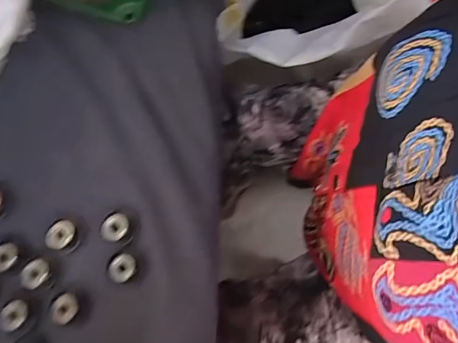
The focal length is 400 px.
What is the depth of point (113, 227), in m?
0.363
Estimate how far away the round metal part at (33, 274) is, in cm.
36.0
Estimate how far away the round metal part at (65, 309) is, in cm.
35.5
